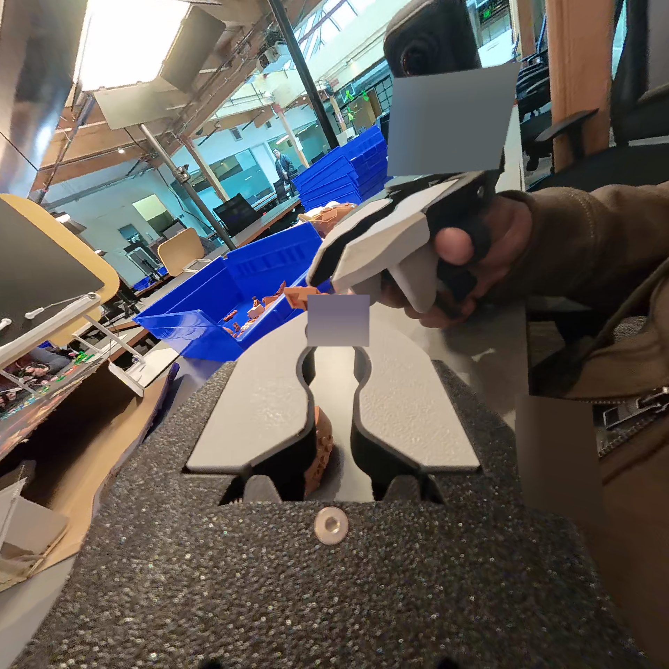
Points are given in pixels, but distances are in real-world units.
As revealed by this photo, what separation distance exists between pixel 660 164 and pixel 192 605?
4.890 feet

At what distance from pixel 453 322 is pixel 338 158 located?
856 mm

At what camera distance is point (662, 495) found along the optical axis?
4.41 inches

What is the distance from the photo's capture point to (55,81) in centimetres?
254.5

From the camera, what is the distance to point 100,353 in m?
1.59

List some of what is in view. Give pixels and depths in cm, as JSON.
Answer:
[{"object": "blue plastic bin", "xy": [217, 307], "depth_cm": 58.5}]

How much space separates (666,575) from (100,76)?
3.527 feet

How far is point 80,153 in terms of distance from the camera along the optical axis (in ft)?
15.46

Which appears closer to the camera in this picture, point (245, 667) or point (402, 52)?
point (245, 667)

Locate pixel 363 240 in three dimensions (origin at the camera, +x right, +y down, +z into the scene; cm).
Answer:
(1.4, -4.6, 13.9)

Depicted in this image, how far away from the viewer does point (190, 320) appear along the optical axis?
1.096 ft

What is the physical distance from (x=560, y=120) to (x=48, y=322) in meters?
1.90

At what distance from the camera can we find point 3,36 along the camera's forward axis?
90.07 inches

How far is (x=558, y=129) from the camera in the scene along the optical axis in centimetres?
111.3

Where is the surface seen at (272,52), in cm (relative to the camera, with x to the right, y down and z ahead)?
(-107.3, -488.6, 486.8)

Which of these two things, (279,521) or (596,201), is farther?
(596,201)

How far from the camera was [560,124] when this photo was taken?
3.805 feet

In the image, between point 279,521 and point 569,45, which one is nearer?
point 279,521
